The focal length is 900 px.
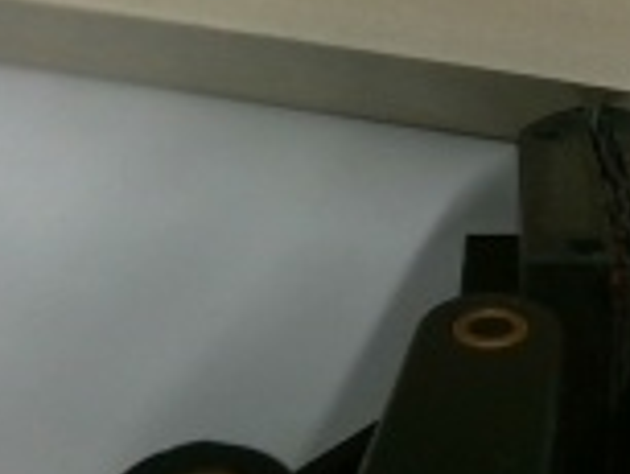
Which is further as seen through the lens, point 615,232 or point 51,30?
point 51,30

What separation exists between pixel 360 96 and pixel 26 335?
2.49 inches

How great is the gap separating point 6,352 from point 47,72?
0.157 feet

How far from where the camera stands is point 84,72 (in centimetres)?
16.2

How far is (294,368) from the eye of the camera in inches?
5.62

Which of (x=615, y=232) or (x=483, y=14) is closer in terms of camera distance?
(x=615, y=232)

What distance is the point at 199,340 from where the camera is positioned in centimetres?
14.7

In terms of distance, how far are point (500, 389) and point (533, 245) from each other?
18 mm

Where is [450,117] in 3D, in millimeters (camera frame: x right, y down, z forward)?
(23, -20, 146)

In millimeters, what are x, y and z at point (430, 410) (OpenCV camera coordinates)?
(9, 12, 65)

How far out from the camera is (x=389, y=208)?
5.86 inches

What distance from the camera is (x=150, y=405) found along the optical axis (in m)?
0.145

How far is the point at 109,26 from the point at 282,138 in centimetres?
3.2

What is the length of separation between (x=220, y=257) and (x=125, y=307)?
0.053 ft

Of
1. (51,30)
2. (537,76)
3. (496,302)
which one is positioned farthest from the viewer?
(51,30)

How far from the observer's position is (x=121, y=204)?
0.513 feet

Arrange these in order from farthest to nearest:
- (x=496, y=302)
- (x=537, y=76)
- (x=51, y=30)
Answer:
(x=51, y=30)
(x=537, y=76)
(x=496, y=302)

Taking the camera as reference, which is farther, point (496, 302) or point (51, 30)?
point (51, 30)

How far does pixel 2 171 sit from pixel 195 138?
32 millimetres

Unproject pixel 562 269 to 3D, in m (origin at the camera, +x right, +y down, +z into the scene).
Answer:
(0.022, 0.003, 0.077)

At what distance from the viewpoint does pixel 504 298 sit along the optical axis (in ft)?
0.252

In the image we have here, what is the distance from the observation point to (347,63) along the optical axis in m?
0.139

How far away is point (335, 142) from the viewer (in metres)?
0.154
